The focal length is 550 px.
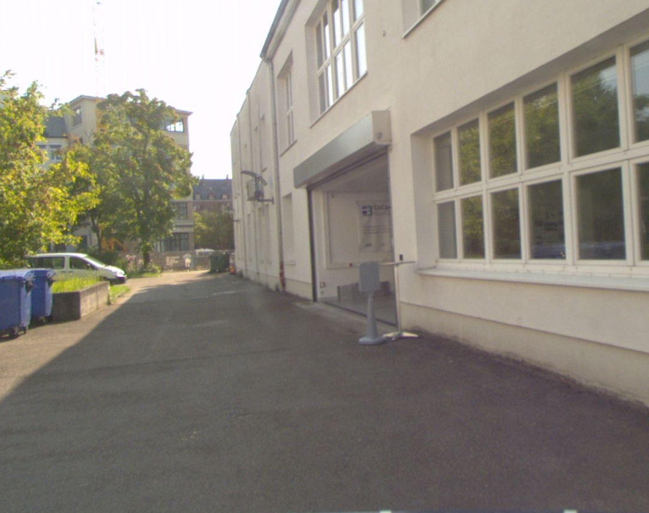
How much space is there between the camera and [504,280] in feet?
21.2

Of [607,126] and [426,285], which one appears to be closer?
[607,126]

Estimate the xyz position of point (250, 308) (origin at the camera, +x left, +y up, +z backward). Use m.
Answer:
(1.98, -1.46, -15.99)

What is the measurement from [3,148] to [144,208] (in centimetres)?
2528

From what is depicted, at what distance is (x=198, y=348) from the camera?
992cm

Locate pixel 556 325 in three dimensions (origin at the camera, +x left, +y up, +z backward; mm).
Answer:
(-2279, -670, -5104)

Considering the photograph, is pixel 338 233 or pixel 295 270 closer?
pixel 338 233

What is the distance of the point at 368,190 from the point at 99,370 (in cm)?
803

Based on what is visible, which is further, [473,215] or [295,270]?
[295,270]

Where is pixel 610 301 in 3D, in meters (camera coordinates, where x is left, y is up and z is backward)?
(-2.57, -0.40, -4.62)

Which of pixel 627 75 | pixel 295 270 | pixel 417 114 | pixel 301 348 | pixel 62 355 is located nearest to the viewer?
pixel 627 75

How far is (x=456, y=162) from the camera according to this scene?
755 centimetres

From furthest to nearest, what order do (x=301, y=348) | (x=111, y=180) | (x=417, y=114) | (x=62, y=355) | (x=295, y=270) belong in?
1. (x=111, y=180)
2. (x=295, y=270)
3. (x=62, y=355)
4. (x=301, y=348)
5. (x=417, y=114)

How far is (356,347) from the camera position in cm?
860

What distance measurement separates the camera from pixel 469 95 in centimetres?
635

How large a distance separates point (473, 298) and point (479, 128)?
217 cm

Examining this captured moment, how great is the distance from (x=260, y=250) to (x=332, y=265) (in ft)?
32.0

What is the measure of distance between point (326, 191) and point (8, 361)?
8.12 metres

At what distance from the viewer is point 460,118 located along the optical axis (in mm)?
6681

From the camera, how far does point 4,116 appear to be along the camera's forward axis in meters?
16.0

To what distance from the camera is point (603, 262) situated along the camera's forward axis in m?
9.49

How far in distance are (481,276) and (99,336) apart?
8.76 m

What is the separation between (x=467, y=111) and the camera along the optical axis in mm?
6438
